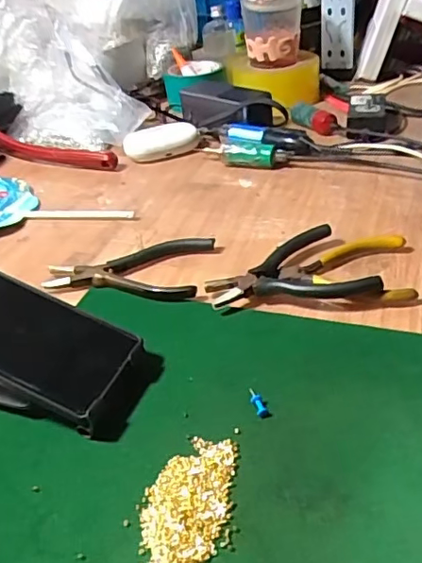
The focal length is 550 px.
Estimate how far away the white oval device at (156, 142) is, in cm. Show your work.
Opposite edges: (123, 151), (200, 133)
Physical size ≈ 10.0 cm
Size in the image = √((200 - 123)² + (151 - 133)²) = 79 px
Distance from the camera = focal length · physical size / size in the image = 550 · 10.0 / 79 = 69.6 cm
